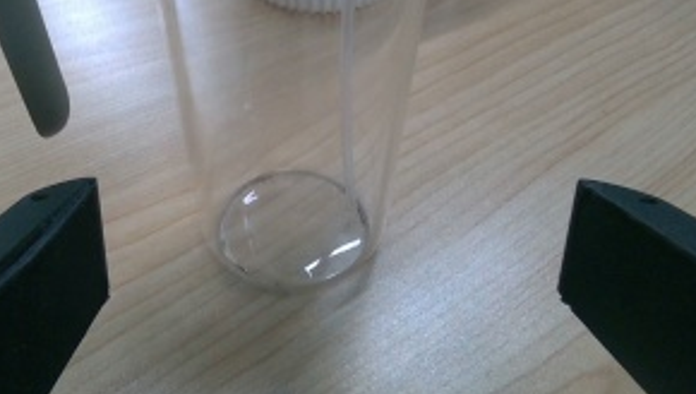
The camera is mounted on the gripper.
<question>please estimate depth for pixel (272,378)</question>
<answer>Maybe 0.139 meters.</answer>
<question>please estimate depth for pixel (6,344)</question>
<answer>Maybe 0.061 meters.</answer>
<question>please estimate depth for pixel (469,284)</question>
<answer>Maybe 0.164 meters.</answer>
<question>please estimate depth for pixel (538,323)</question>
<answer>Maybe 0.157 meters.</answer>
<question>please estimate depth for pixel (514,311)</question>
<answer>Maybe 0.159 meters.</answer>
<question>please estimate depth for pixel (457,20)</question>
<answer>Maybe 0.277 meters.</answer>
